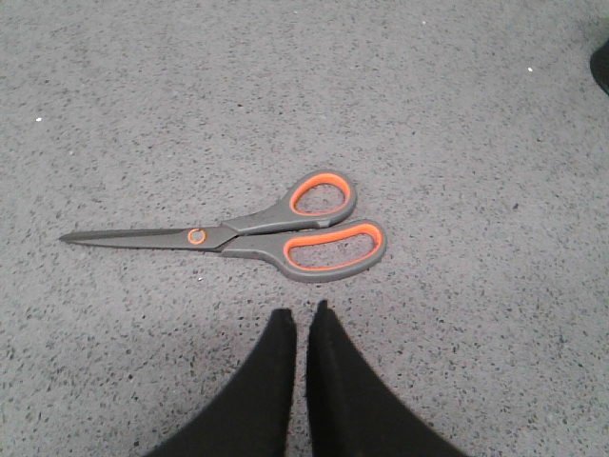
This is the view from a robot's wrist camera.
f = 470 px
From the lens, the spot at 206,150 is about 0.332 meters away.
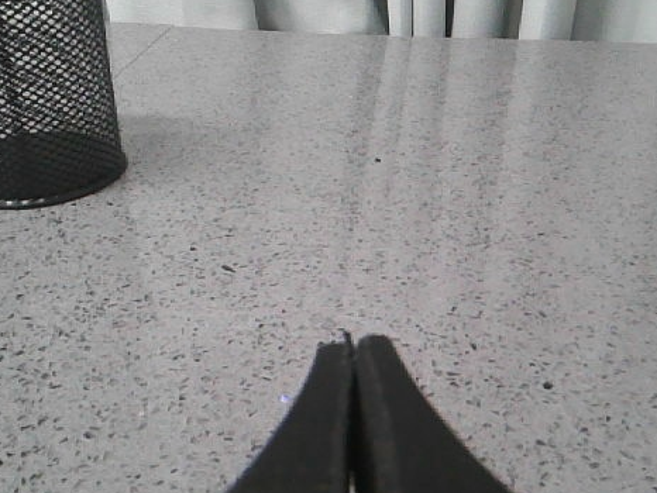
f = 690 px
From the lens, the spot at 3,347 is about 0.231 meters away.
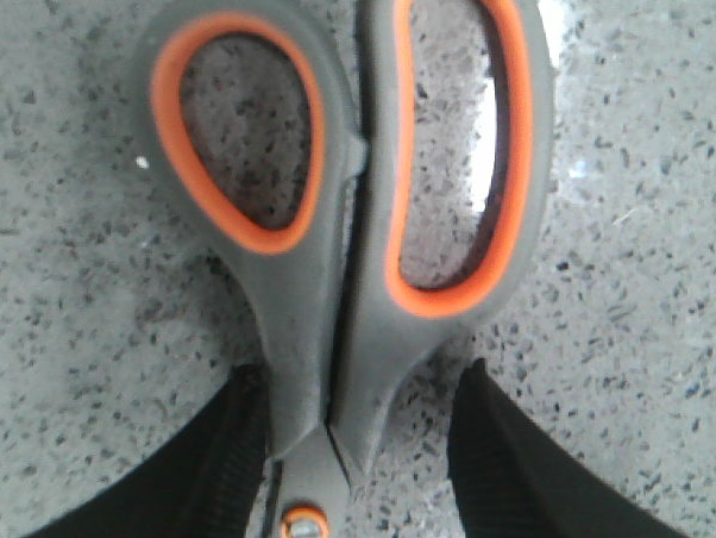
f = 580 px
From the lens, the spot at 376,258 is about 0.114 meters away.
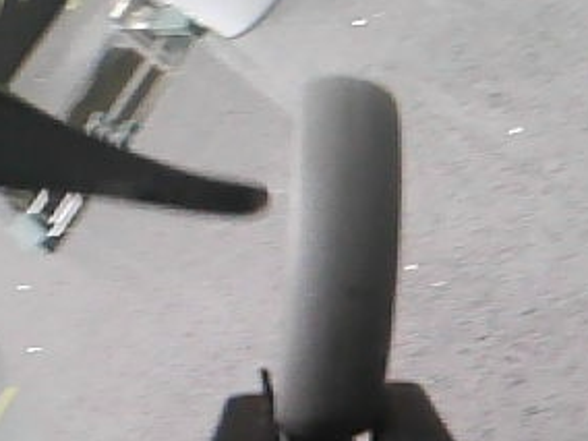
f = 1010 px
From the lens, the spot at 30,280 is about 1.214 meters away.
